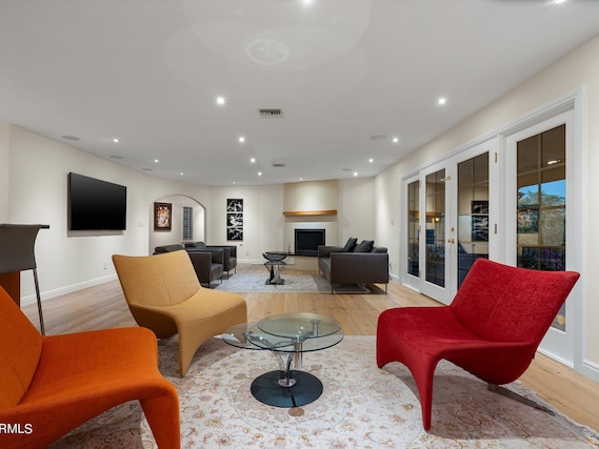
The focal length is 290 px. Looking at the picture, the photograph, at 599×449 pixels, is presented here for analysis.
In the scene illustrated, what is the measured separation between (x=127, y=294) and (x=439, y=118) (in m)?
3.82

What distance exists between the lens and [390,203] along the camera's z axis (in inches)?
242

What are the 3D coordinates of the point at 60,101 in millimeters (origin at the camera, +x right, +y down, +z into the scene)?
(-2542, -1310, 3009)

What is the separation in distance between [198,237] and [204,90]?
7.99 m

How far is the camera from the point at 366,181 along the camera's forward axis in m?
7.45

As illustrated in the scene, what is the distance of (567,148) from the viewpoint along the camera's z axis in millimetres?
2328

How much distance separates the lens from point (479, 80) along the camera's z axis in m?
2.66

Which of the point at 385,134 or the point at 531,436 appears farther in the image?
the point at 385,134

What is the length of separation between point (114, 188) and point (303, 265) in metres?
4.60

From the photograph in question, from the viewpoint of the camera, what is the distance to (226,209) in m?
8.95

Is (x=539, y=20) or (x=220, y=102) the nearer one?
(x=539, y=20)

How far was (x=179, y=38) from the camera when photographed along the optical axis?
79.9 inches

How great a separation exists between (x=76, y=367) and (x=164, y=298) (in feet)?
3.69

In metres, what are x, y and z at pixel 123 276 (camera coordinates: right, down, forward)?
(-1.42, 0.41, 2.29)

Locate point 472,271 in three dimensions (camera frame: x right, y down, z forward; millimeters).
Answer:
(1317, 361, 2229)

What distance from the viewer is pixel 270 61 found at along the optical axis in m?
2.33

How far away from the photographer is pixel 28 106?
10.3ft

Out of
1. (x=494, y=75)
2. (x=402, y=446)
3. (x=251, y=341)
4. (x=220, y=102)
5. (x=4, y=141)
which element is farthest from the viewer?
(x=4, y=141)

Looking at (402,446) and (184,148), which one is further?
(184,148)

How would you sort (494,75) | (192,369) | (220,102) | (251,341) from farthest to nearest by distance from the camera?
(220,102)
(494,75)
(192,369)
(251,341)

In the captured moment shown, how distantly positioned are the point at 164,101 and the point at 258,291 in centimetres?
310

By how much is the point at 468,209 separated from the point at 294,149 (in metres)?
2.76

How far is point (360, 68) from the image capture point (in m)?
2.45
